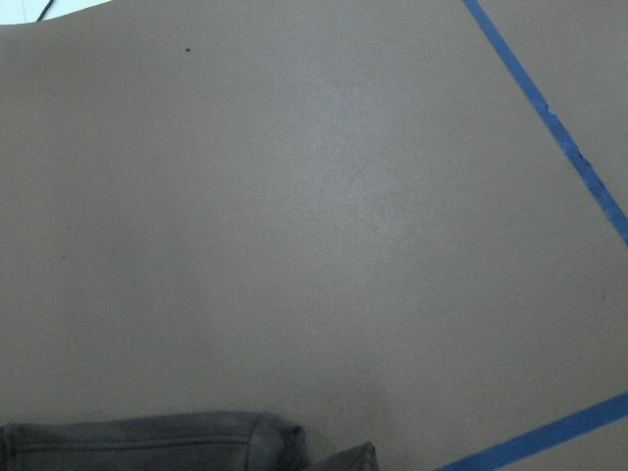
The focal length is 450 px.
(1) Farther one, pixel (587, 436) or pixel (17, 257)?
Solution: pixel (17, 257)
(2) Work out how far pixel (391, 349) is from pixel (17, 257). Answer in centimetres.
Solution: 23.9 cm
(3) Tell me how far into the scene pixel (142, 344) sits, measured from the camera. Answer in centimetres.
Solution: 26.1 cm
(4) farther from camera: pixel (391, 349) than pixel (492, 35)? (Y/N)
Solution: N
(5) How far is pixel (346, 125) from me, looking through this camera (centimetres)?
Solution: 31.1 cm
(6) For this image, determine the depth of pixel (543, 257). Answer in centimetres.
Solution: 26.6 cm
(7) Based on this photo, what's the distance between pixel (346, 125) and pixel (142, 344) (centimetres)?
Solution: 19.0 cm
